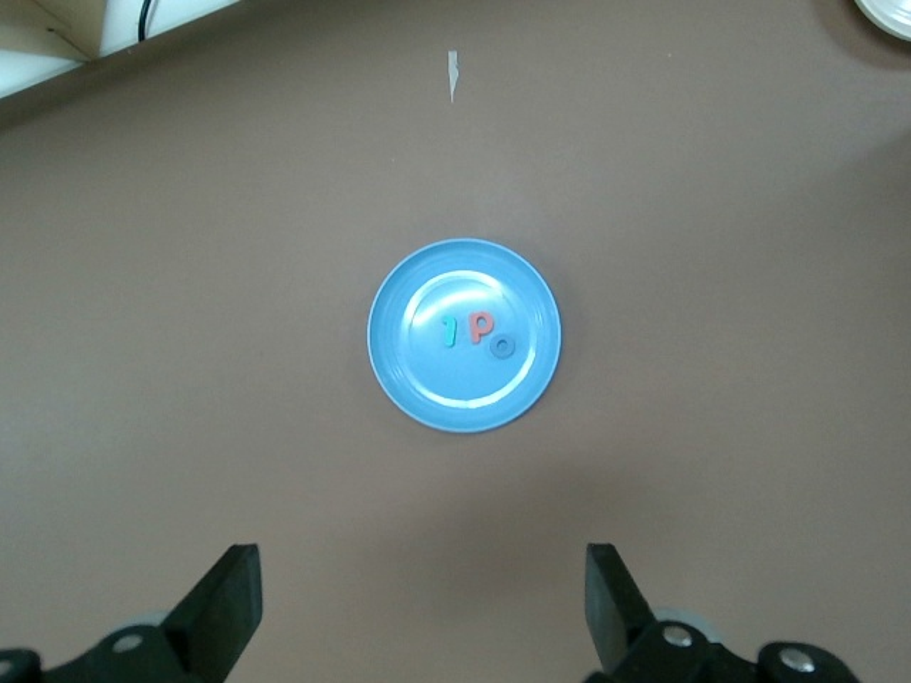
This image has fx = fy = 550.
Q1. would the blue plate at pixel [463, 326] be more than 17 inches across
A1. no

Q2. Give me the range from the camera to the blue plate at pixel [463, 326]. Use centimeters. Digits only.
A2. 58.0

